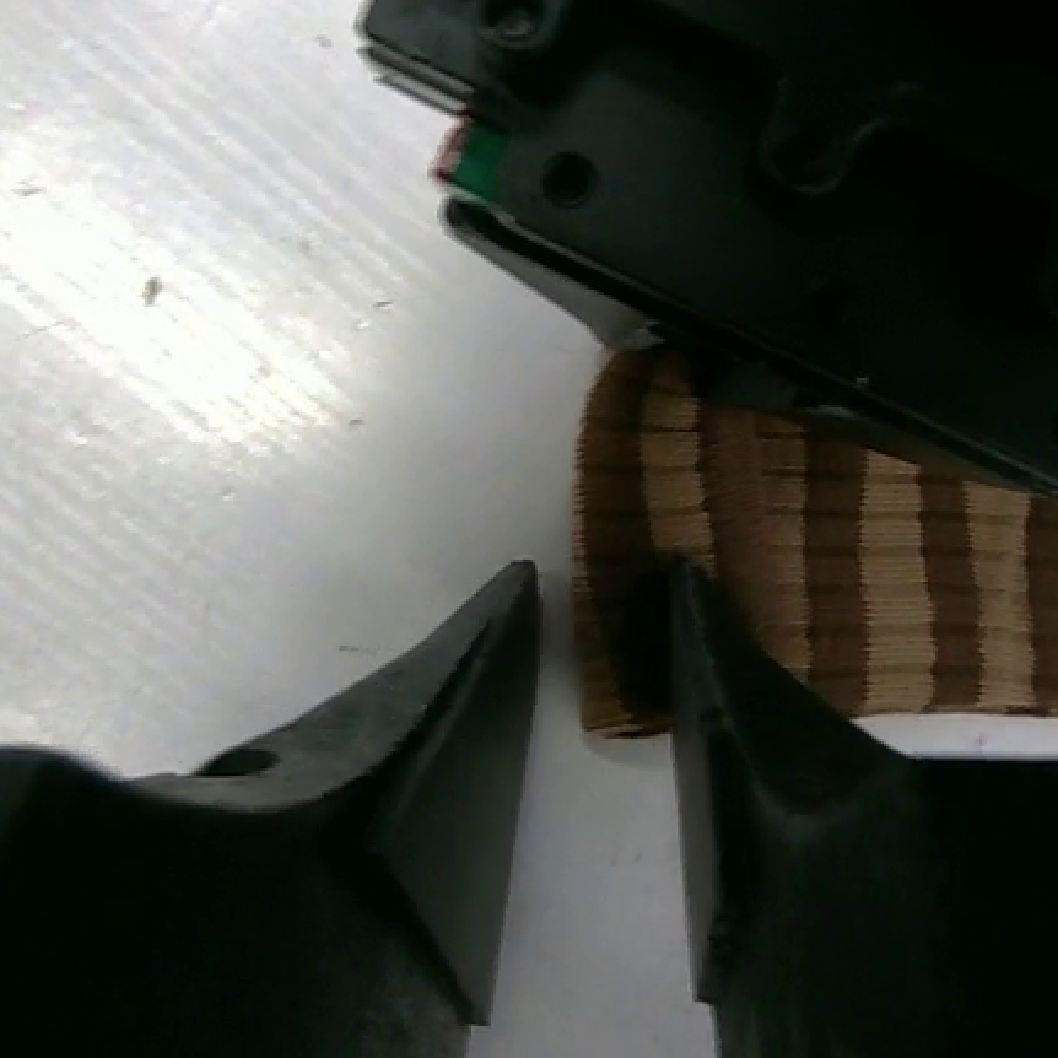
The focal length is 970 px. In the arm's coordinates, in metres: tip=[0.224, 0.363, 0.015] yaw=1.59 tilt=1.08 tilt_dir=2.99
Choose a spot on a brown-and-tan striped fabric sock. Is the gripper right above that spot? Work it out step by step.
Brown-and-tan striped fabric sock: pixel (911, 590)
Where the gripper would land: (599, 583)
Offset right in the picture ≈ 0.057 m
Offset up in the picture ≈ 0.000 m
Picture right, in the arm's axes = (cos(yaw), sin(yaw)) = (cos(1.59), sin(1.59)) = (-0.019, 1.000)
Picture up, in the arm's axes = (-sin(yaw), cos(yaw)) = (-1.000, -0.019)
Move = offset right × picture right + offset up × picture up = 0.057 × (-0.019, 1.000) + 0.000 × (-1.000, -0.019) = (-0.001, 0.057) m
Target = tip + move = (0.224, 0.363) + (-0.001, 0.057) = (0.223, 0.420) m
Length of the move = √((-0.001)² + 0.057²) = 0.057 m
Lined up (within 0.02 m)? 0.057 ≥ 0.02, so no
